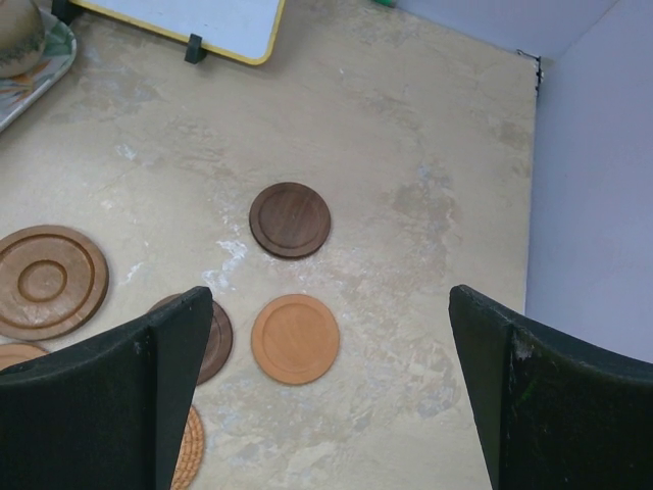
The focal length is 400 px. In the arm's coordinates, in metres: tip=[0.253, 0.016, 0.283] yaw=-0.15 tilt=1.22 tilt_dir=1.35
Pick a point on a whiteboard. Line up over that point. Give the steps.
Whiteboard: pixel (237, 30)
Spot straight below the gripper: (279, 349)
Error right in the image ≈ -0.066 m
Error up in the image ≈ 0.357 m
Image right, in the arm's axes = (cos(yaw), sin(yaw)) = (cos(-0.15), sin(-0.15)) = (0.989, -0.149)
Image up, in the arm's axes = (-sin(yaw), cos(yaw)) = (0.149, 0.989)
Move = error right × image right + error up × image up = -0.066 × (0.989, -0.149) + 0.357 × (0.149, 0.989) = (-0.012, 0.363) m
Goal = tip + move = (0.253, 0.016) + (-0.012, 0.363) = (0.241, 0.379) m
Length of the move = √((-0.012)² + 0.363²) = 0.363 m
Lined up already (within 0.02 m)? 0.363 ≥ 0.02, so no
